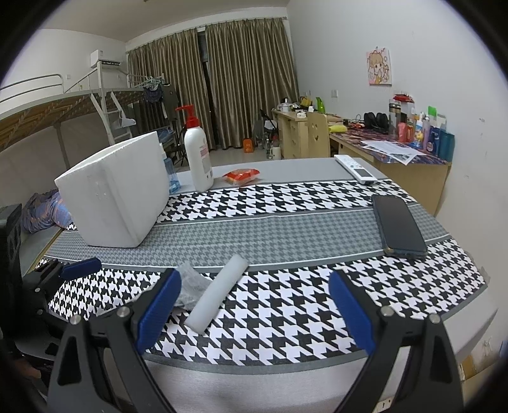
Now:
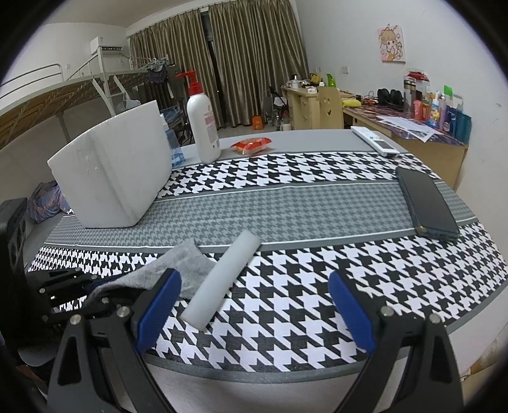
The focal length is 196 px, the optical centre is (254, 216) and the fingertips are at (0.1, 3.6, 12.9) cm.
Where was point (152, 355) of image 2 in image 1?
[158, 356]
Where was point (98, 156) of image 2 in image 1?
[108, 183]
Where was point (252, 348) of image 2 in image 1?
[242, 347]
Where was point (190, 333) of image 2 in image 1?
[191, 336]
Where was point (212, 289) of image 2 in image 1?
[209, 301]
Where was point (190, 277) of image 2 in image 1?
[191, 293]
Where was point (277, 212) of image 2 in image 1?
[262, 238]
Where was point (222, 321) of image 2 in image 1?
[217, 327]
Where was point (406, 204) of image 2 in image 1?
[377, 228]
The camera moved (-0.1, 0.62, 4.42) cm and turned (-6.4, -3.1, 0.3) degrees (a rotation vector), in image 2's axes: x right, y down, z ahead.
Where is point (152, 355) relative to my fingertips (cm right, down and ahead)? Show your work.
In image 1: (158, 356)
Lens distortion: noticeable, but triangulation still works here
With the camera's turn undone = (158, 356) rotated by (6.4, 3.1, -0.3) degrees = (177, 323)
Disparity in y = 323 - 355 = -32 px
Pixels from centre = 323 - 216 = 107 px
Depth = (focal length · move down - pixels from centre · move ahead) / disparity = (196 · 0.62 - 107 · 4.42) / (-32) = (121.52 - 472.94) / (-32) = -351.42 / (-32) = 11.0 cm
Right of the camera ≈ -8.1 cm
Down from the camera ≈ 11.1 cm
Offset = (right, down, depth) - fingertips = (-8.1, 11.1, 11.0) - (0.1, 3.6, 12.9) = (-8.2, 7.5, -1.9) cm
Between the fingers? no
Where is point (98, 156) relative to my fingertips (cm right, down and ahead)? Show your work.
In image 1: (108, 183)
Lens distortion: too large to triangulate
Depth by eye ≈ 17.8 cm
Right of the camera ≈ -19.7 cm
Down from the camera ≈ -7.6 cm
Offset = (right, down, depth) - fingertips = (-19.7, -7.6, 17.8) - (0.1, 3.6, 12.9) = (-19.8, -11.2, 4.9) cm
Between the fingers? no
